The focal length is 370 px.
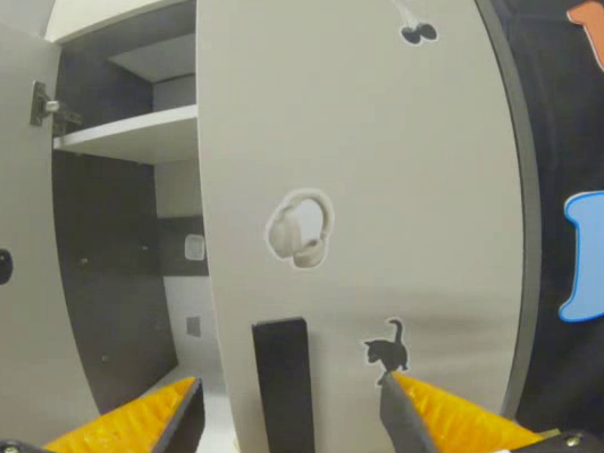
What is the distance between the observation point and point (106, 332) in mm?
443

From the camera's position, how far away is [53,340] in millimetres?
326

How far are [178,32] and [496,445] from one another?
1.686 feet

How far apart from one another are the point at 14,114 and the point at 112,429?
378mm

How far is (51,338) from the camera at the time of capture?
0.323 metres

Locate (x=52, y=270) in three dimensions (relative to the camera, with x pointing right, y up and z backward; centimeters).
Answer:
(-28.4, -5.7, -34.3)

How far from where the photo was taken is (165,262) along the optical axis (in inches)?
25.01

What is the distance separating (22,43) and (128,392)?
56.7cm

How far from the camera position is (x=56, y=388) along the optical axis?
0.307 meters

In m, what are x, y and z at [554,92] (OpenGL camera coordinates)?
(0.501, 0.299, -0.547)

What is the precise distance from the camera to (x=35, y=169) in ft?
1.059

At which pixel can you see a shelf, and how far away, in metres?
[131,135], 0.374 metres

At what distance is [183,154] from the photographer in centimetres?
55.5

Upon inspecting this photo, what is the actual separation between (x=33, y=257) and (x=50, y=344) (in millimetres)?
114

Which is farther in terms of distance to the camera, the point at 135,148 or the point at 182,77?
the point at 182,77

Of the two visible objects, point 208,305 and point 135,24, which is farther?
point 208,305

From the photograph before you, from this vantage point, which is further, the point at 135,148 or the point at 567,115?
the point at 567,115

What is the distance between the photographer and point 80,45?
35.7 cm
